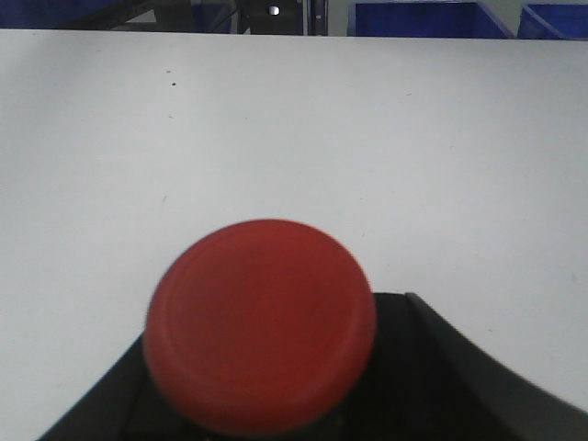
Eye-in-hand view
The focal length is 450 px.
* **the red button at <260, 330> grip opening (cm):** 4.1
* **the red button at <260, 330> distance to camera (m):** 0.076
